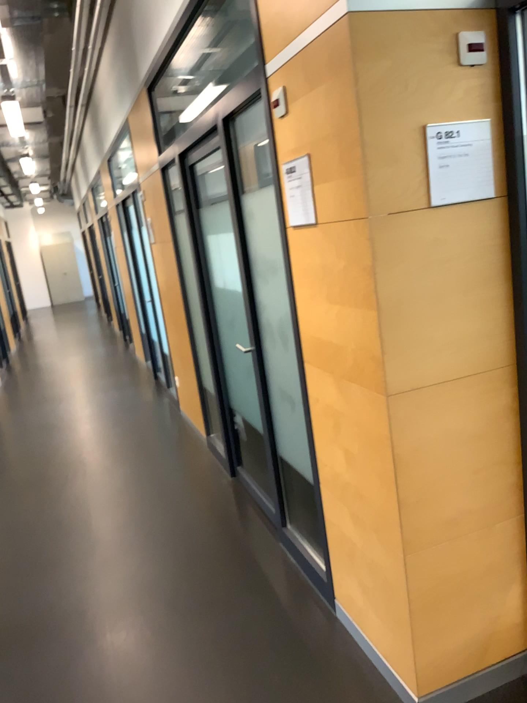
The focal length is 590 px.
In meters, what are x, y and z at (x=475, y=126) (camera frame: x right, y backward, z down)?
(0.59, -1.62, -0.60)

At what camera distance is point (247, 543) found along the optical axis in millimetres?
3035

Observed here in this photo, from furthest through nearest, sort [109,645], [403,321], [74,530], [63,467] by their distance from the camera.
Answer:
1. [63,467]
2. [74,530]
3. [109,645]
4. [403,321]

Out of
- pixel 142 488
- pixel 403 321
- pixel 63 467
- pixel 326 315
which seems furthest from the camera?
pixel 63 467

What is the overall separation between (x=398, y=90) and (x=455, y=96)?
18 centimetres

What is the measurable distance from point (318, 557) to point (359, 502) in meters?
0.73

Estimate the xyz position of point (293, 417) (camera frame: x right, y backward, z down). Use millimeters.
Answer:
(133, -2498, 312)

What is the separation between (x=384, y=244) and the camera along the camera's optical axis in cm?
160

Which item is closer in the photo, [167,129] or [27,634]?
[27,634]

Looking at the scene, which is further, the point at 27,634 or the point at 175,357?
the point at 175,357

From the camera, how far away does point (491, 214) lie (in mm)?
1697

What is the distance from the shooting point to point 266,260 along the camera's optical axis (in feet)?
8.08

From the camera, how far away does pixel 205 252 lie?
3531mm

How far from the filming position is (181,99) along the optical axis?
4652 mm

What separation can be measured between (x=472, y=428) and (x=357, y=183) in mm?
814

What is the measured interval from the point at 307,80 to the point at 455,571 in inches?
61.6

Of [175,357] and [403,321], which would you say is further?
[175,357]

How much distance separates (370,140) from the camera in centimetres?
154

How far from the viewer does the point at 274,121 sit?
2.02m

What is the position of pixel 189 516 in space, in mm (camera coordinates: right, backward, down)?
(-422, -3410, 998)

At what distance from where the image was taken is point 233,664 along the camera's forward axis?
7.19ft

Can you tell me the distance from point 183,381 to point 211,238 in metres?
1.55

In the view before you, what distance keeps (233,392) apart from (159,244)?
5.26 feet
